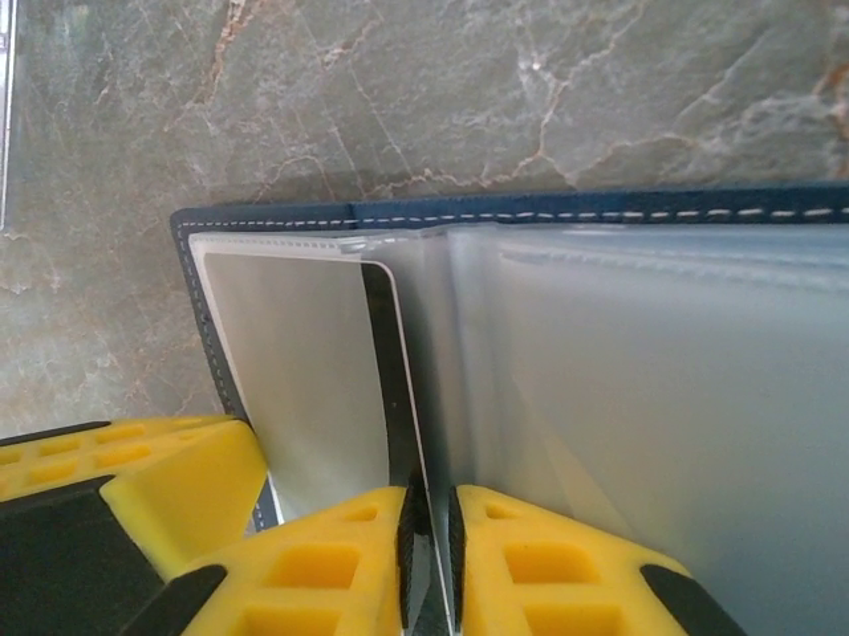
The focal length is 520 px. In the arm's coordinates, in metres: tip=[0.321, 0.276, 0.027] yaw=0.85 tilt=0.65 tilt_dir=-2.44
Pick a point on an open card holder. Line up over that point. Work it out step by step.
Open card holder: at (531, 212)
Going straight down, the gripper lands at: (439, 501)
Offset right in the picture ≈ 0.013 m
Offset up in the picture ≈ 0.054 m
Picture right, in the arm's axes = (cos(yaw), sin(yaw)) = (cos(0.85), sin(0.85)) = (0.660, 0.751)
Picture up, in the arm's axes = (-sin(yaw), cos(yaw)) = (-0.751, 0.660)
Move = offset right · picture right + offset up · picture up = 0.013 · (0.660, 0.751) + 0.054 · (-0.751, 0.660) = (-0.032, 0.045) m
New position = tip + move = (0.321, 0.276) + (-0.032, 0.045) = (0.289, 0.321) m
Distance to move = √((-0.032)² + 0.045²) = 0.055 m
Lined up to begin with (within 0.02 m)? 0.055 ≥ 0.02, so no
